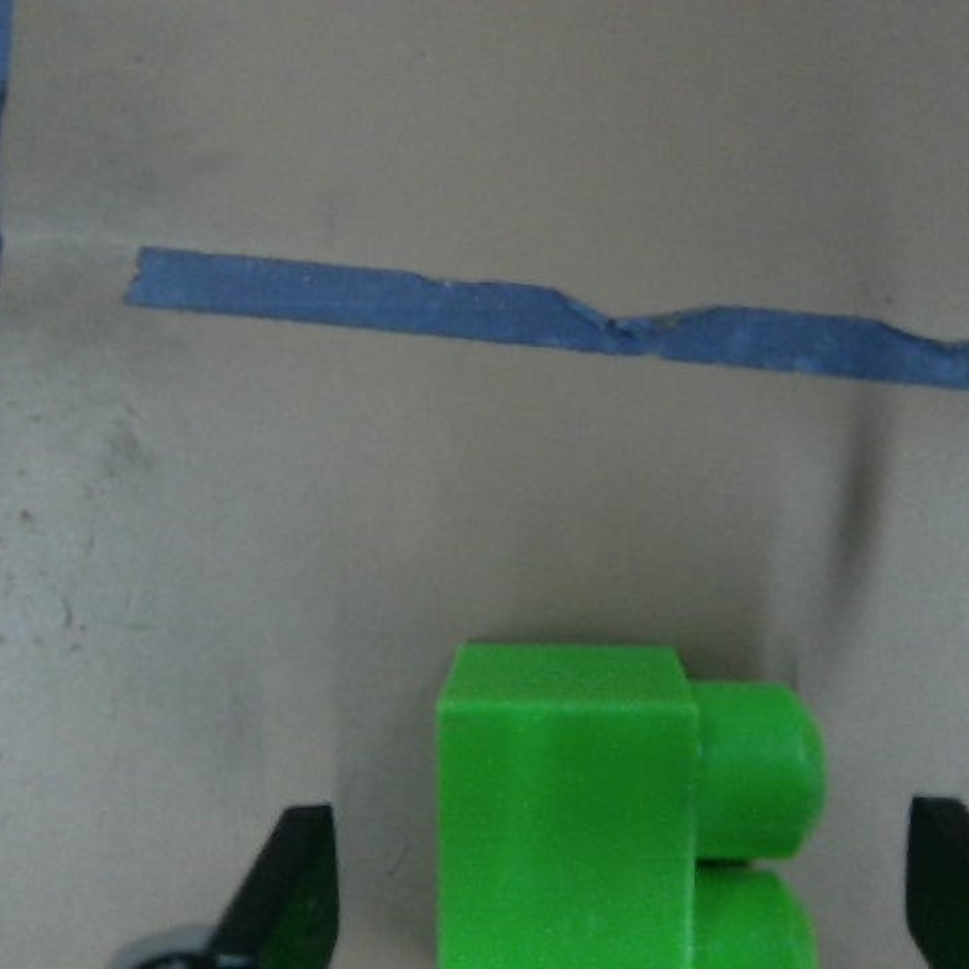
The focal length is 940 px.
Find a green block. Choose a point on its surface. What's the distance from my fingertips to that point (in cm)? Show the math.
Where the fingertips would meet: pixel (617, 825), depth: about 16.0 cm
Green block: pixel (598, 772), depth: about 13.2 cm
Forward = object depth - fingertip depth = 13.2 - 16.0 = -2.8 cm
Right of the fingertips: about -0.5 cm
Down from the fingertips: about -1.8 cm
Distance = sqrt(forward^2 + right^2 + down^2) = sqrt((-2.8)^2 + (-0.5)^2 + (-1.8)^2) = 3.4 cm
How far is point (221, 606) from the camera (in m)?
0.165
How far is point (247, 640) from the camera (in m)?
0.166
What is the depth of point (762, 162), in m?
0.156
